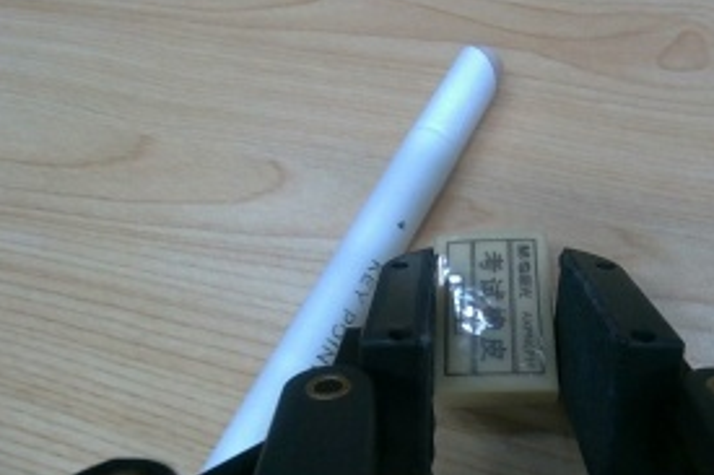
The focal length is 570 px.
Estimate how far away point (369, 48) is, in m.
0.155
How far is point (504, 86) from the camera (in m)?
0.144
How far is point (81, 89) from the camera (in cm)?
16.1
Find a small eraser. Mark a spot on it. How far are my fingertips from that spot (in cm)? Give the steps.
Where the fingertips would meet: at (485, 307), depth ≈ 11.2 cm
Small eraser: at (497, 343), depth ≈ 9.1 cm
Forward = object depth − fingertip depth = 9.1 − 11.2 = -2.1 cm
Right of the fingertips ≈ 0.0 cm
Down from the fingertips ≈ 0.5 cm
Straight-line distance = √(forward² + right² + down²) = √((-2.1)² + 0.0² + 0.5²) = 2.2 cm
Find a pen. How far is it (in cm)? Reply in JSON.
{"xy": [377, 240], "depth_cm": 12.0}
